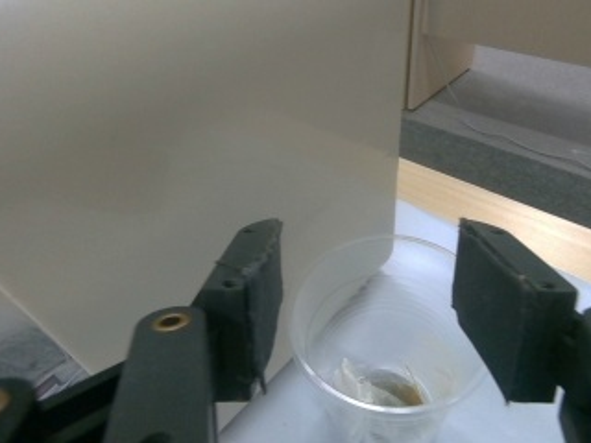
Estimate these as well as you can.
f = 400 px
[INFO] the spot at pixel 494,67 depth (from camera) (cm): 195.8
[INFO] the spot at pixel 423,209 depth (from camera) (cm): 33.4
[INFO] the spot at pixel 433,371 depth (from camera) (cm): 20.8
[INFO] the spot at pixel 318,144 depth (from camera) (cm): 14.9
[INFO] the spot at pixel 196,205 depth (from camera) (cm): 11.9
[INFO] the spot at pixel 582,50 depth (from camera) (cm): 116.4
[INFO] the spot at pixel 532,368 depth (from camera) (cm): 7.0
